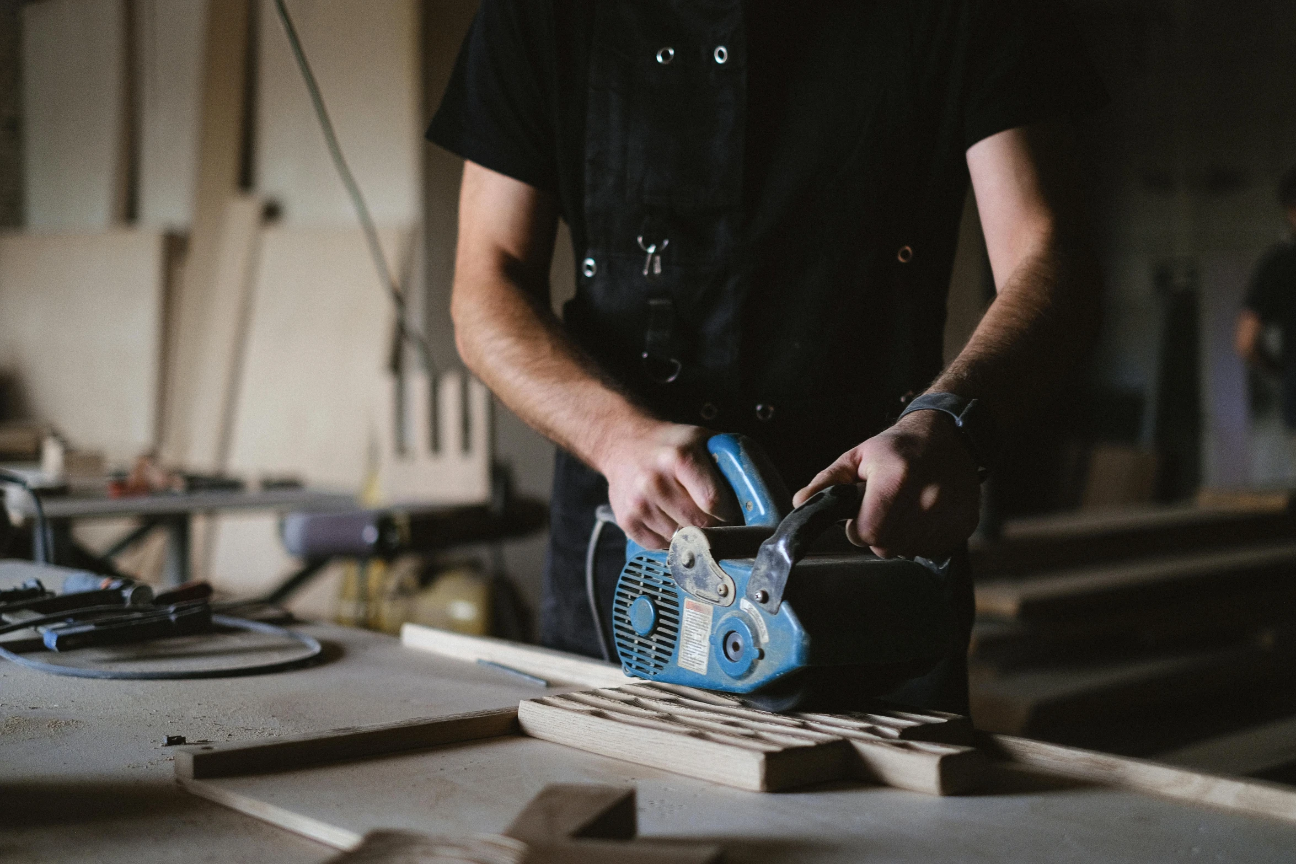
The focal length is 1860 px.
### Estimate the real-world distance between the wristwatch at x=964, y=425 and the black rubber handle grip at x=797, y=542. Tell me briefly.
That's roughly 0.20 metres.

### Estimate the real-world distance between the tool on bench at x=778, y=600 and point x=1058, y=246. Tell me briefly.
That's roughly 0.49 metres.

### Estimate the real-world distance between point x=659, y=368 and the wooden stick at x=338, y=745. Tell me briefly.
That's roughly 0.59 metres.

